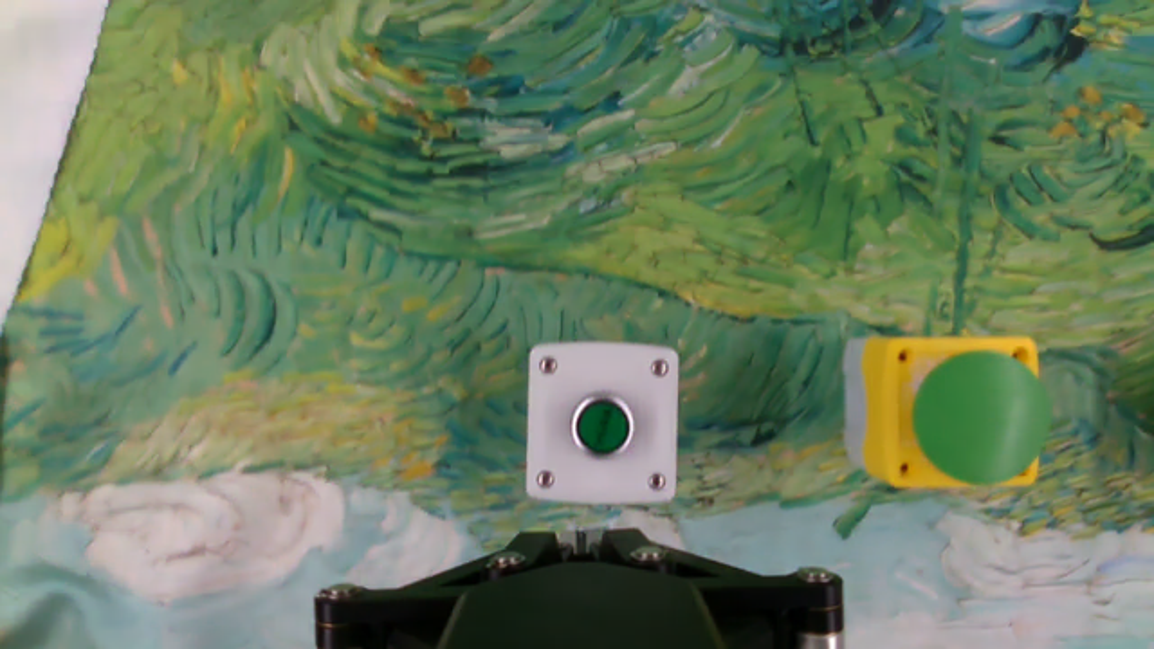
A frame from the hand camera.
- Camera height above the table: 452 mm.
